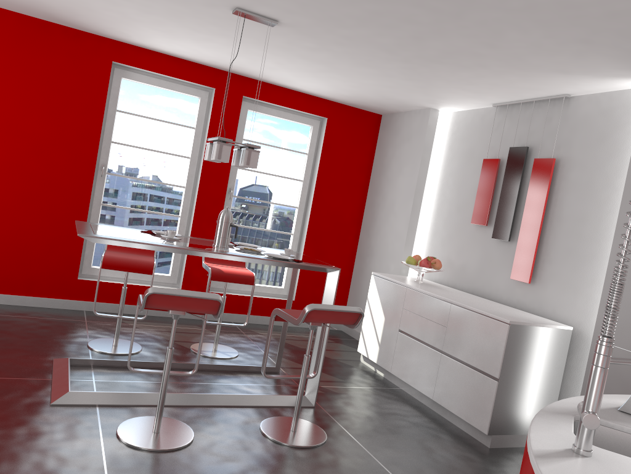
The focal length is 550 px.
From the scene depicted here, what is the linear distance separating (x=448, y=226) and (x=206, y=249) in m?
2.79

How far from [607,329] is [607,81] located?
2978mm

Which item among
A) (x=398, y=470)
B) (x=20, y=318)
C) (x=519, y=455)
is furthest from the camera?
(x=20, y=318)

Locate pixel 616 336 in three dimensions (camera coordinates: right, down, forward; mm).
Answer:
(1899, 624, 3447)

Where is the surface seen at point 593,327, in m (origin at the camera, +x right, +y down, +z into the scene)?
(1.95, 0.63, 3.83)

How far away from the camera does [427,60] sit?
13.3 ft

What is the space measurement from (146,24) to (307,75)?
1.50m

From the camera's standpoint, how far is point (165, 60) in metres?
5.36

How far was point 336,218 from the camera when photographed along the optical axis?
6.35 meters

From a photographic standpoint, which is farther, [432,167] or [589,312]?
[432,167]

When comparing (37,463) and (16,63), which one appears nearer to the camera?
(37,463)

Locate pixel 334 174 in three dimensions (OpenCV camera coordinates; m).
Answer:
(0.22, -0.71, 6.28)

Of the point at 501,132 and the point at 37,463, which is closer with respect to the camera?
the point at 37,463

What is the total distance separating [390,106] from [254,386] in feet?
11.0

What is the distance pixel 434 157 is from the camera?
18.9ft

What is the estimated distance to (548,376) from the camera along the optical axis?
3850 mm

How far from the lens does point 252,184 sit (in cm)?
602

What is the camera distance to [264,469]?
2.84 metres

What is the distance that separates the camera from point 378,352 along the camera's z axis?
4972mm

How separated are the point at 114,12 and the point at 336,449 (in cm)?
360

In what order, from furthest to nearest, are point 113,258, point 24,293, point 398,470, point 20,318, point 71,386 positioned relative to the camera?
1. point 24,293
2. point 20,318
3. point 113,258
4. point 71,386
5. point 398,470

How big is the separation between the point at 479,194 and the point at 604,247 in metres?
1.33

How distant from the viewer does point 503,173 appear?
15.8 ft
